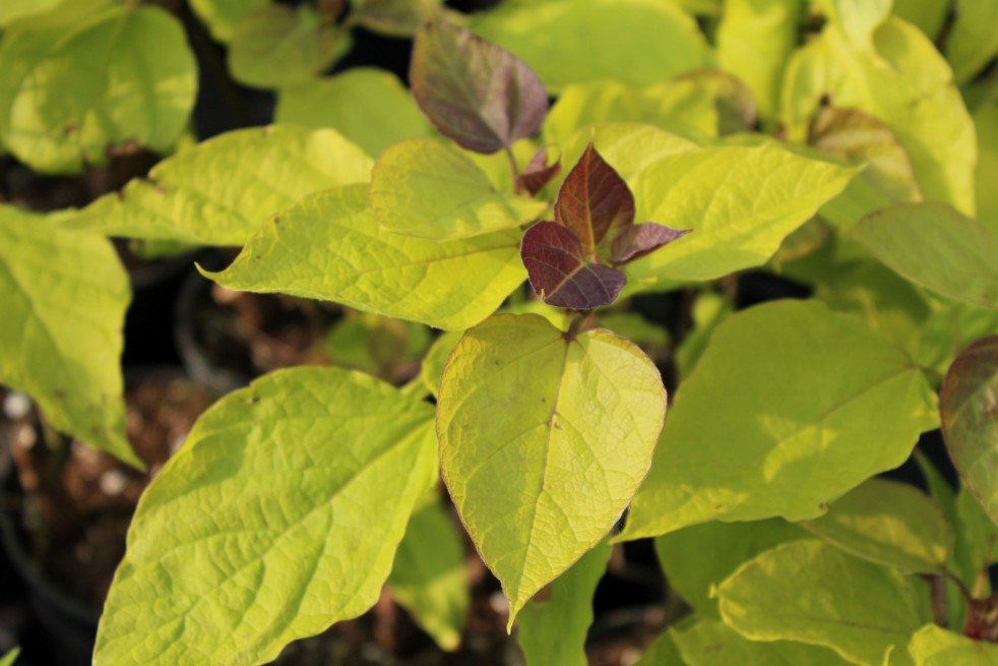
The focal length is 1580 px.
the purple leaf seen at (475, 88), width
In centimetres, please. Leave out the unit.
3.6
Straight-line distance, the purple leaf seen at (475, 88) to the green leaf seen at (375, 264) in centimetres? Leave out the unit.
9.2
How much distance separates the camera from the green leaf seen at (375, 264) in centimetres? Leave out the unit.
48.1
